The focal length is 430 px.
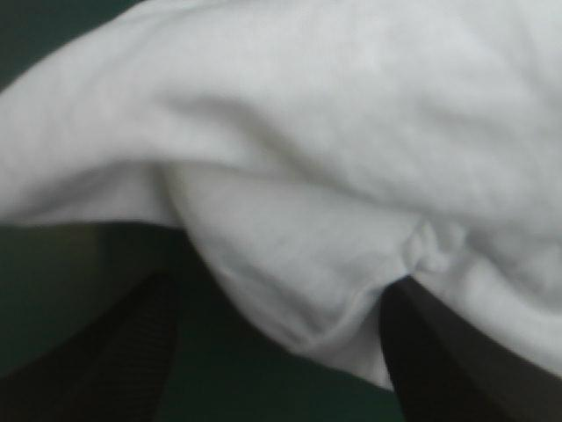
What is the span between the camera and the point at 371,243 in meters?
0.110

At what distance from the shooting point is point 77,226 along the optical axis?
12.0 centimetres

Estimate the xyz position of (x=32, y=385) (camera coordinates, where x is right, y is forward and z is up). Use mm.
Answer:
(-38, 67, -30)

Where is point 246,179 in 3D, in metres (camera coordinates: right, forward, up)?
(-0.007, 0.102, 0.002)

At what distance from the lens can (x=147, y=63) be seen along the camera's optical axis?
87 millimetres

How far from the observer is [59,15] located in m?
0.106

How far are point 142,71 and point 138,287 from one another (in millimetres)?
51

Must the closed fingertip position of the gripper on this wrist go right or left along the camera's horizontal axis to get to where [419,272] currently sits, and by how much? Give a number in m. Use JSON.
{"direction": "right", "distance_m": 0.036}

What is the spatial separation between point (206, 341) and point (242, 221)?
0.050 metres

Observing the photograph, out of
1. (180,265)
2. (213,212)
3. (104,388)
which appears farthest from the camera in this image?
(180,265)

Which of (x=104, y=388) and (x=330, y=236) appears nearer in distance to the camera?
(x=104, y=388)

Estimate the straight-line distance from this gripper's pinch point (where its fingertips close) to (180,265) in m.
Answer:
0.031

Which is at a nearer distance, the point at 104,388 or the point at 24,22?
the point at 104,388

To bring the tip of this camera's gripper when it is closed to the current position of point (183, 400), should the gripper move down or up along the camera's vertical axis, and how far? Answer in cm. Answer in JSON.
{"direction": "down", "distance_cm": 3.4}

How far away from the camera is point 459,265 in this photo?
0.390ft

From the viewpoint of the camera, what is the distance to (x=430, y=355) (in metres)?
0.087

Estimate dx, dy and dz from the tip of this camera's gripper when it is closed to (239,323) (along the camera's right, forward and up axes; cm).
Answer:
(-1.3, 1.1, -0.9)

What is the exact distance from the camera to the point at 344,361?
127mm

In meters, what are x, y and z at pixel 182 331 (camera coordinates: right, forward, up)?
(-0.029, 0.131, -0.043)

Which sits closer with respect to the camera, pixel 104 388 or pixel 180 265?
pixel 104 388

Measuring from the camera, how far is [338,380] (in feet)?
0.451

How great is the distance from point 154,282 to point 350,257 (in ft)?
0.161

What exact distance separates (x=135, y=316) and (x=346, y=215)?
0.176 feet

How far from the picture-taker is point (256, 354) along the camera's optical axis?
13.4 cm

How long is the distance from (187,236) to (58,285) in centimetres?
3.9

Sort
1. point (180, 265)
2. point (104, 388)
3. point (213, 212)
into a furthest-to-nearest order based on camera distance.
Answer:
point (180, 265), point (213, 212), point (104, 388)
